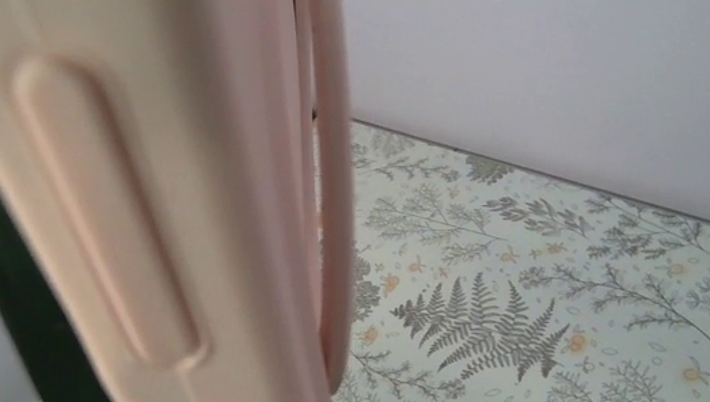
From the surface at (452,97) to the surface at (583,133) it is 14.2 cm.
Along the camera's viewing axis, the surface at (456,10) is 51.0 cm out.
The surface at (583,133) appears at a camera distance of 51.3 cm.
